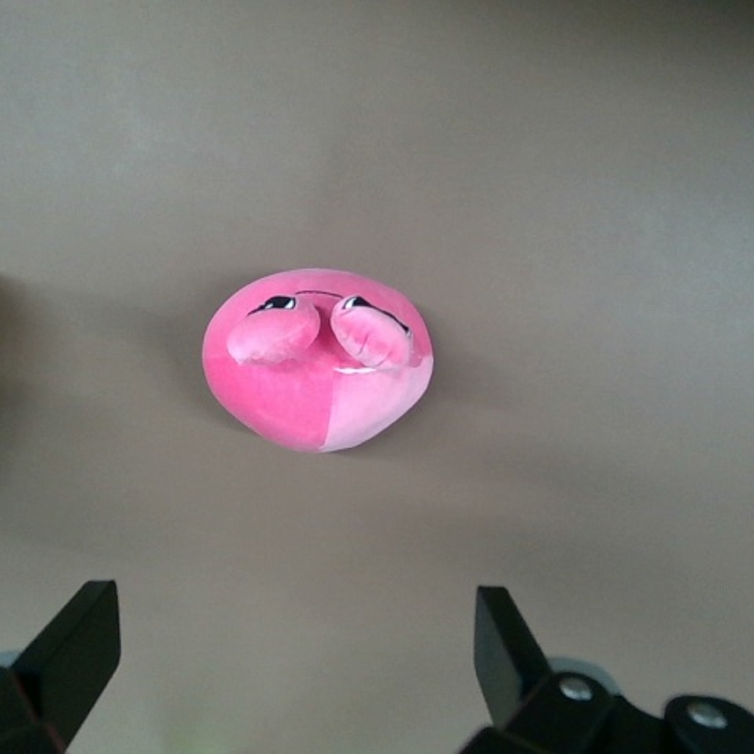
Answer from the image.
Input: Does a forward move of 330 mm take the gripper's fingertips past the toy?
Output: yes
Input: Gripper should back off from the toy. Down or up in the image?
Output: down
